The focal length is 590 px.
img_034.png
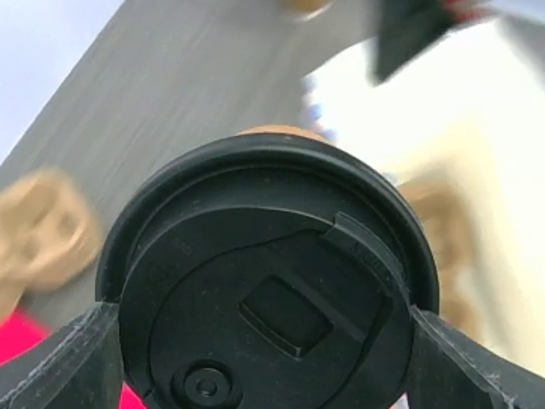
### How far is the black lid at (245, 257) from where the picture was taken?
Roughly 134 mm.

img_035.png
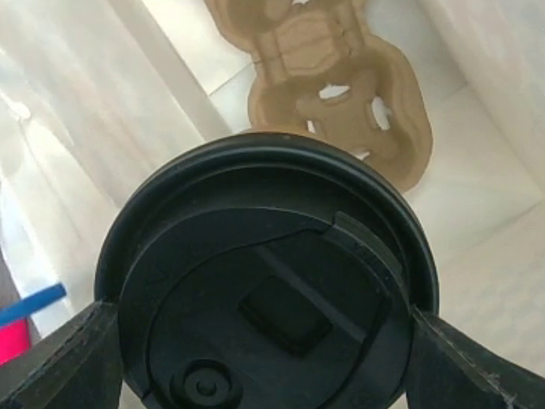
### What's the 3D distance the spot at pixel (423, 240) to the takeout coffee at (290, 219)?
Roughly 36 mm.

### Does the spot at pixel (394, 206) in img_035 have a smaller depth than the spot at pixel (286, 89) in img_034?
Yep.

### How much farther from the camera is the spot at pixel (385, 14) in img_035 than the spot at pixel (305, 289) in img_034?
256 mm.

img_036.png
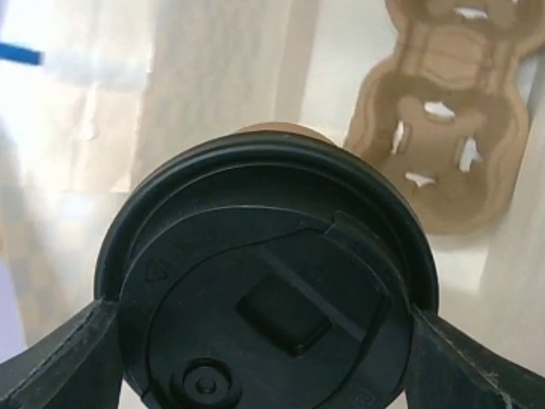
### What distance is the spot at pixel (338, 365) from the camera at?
Roughly 142 mm.

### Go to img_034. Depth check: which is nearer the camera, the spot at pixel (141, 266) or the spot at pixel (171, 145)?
The spot at pixel (141, 266).

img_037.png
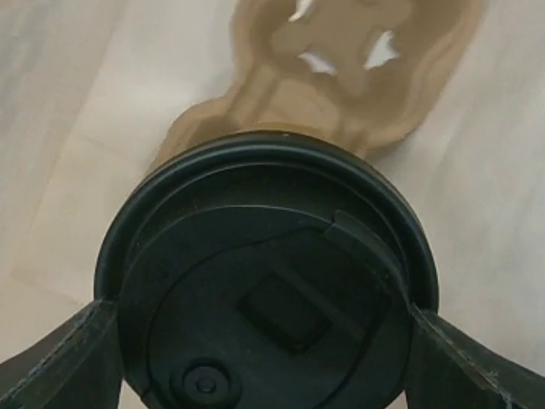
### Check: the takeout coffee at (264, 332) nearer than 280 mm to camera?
Yep.

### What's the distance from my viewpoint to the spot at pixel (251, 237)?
Roughly 131 mm.

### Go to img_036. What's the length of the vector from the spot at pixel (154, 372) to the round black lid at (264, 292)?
Roughly 35 mm.

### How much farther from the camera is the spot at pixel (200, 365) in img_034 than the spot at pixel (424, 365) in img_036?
20 mm.

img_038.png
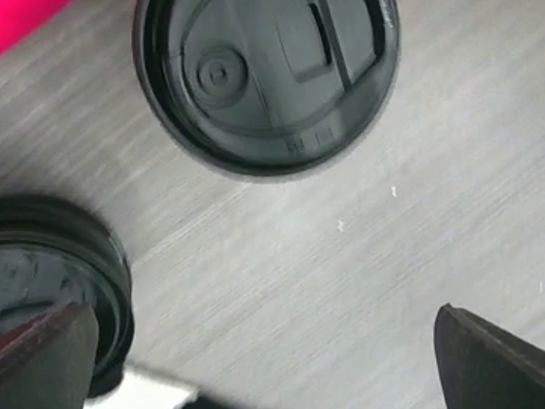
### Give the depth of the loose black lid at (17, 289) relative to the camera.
Roughly 247 mm.

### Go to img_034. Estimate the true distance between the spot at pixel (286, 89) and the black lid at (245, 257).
Roughly 675 mm.

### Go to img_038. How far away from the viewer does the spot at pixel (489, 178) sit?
Roughly 336 mm.

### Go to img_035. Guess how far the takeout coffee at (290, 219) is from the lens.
Roughly 129 mm.

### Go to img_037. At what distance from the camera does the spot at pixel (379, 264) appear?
Roughly 131 mm.

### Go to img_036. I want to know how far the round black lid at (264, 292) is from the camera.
Roughly 137 mm.

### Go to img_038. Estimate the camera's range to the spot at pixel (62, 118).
Roughly 276 mm.

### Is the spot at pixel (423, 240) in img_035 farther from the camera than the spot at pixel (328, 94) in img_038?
Nope.

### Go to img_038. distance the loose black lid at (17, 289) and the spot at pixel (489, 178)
Roughly 252 mm.

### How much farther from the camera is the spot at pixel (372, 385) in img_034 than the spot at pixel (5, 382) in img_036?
53 mm.

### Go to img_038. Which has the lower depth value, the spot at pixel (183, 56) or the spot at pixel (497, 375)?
The spot at pixel (497, 375).

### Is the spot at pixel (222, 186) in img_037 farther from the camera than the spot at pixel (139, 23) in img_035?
Nope.

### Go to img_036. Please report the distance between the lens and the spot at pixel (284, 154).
Roughly 138 mm.

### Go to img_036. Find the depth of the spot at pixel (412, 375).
Roughly 134 mm.

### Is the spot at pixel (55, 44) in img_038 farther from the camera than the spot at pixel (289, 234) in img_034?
Yep.

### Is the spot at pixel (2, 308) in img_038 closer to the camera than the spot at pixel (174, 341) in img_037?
Nope.

